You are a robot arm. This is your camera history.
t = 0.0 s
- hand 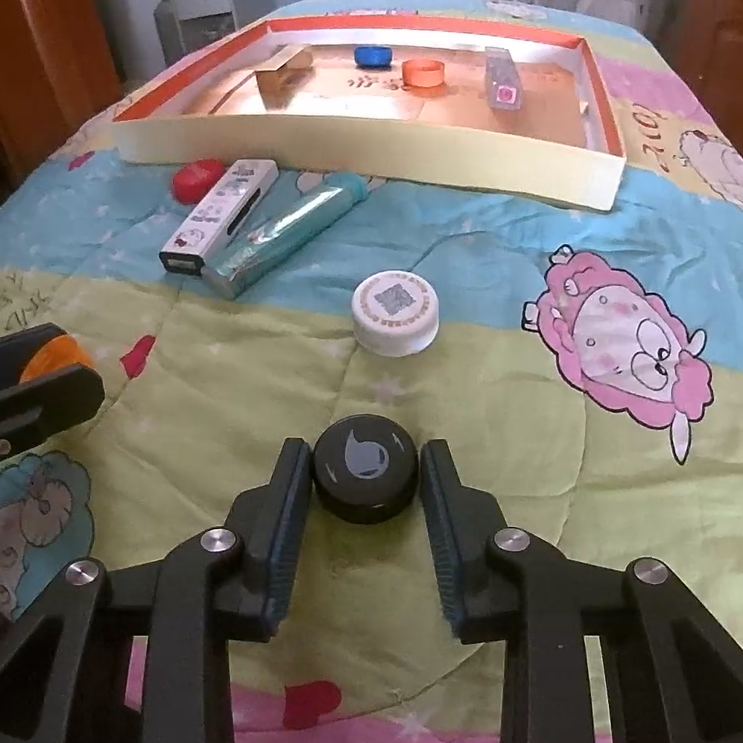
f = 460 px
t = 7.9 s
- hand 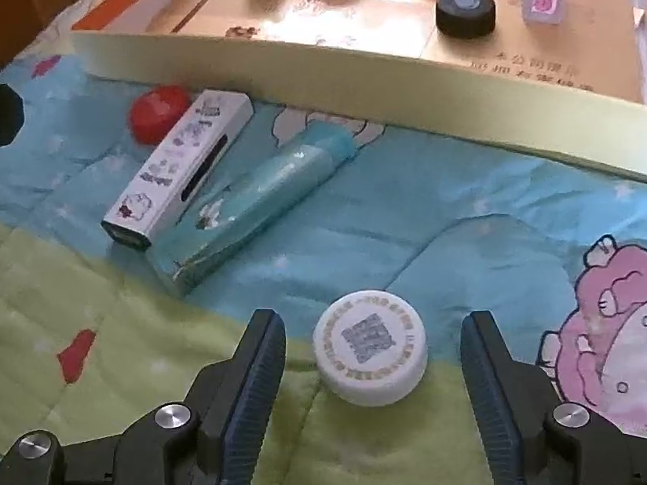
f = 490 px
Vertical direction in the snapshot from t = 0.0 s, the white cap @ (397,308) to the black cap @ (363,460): down.
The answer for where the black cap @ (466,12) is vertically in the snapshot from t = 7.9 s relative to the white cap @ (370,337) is up.
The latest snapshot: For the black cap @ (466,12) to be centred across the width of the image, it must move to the left.
